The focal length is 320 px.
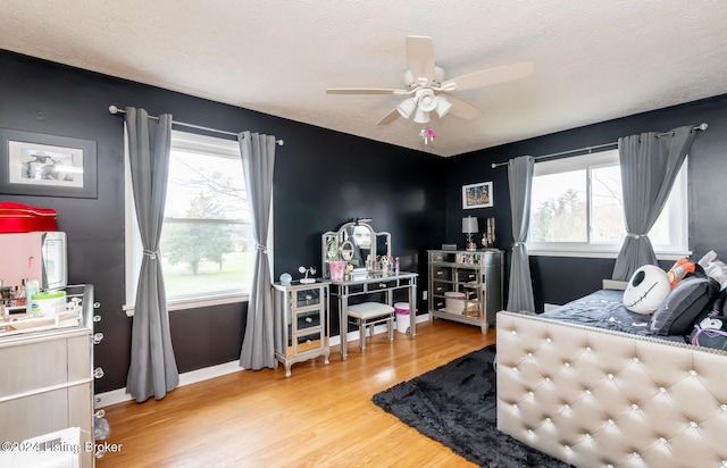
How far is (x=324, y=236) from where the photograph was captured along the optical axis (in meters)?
3.66

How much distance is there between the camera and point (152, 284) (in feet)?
8.38

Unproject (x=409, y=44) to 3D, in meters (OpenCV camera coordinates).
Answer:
(0.24, -0.98, 1.66)

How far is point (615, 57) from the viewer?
230cm

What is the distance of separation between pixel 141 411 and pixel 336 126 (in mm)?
3191

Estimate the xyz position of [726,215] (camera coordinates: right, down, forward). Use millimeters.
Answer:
(3310, -171, 2934)

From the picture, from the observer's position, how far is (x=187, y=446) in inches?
77.4

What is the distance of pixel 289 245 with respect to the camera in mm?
3482

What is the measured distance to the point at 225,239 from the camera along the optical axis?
3133mm

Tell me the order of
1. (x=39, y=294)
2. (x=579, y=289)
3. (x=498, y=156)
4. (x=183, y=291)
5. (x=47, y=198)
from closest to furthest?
1. (x=39, y=294)
2. (x=47, y=198)
3. (x=183, y=291)
4. (x=579, y=289)
5. (x=498, y=156)

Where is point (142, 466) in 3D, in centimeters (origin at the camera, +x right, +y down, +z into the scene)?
(-124, 130, 180)

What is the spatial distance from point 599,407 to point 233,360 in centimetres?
285

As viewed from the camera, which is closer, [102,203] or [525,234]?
[102,203]

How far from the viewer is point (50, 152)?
229cm

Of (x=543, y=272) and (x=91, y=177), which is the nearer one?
(x=91, y=177)

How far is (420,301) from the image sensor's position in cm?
480

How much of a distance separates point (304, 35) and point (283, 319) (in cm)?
233

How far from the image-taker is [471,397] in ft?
8.20

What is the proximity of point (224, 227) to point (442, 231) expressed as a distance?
3.36m

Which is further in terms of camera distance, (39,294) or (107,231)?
(107,231)

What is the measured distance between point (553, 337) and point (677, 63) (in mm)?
2354

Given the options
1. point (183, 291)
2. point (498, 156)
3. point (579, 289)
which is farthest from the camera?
point (498, 156)

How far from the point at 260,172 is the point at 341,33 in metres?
1.54
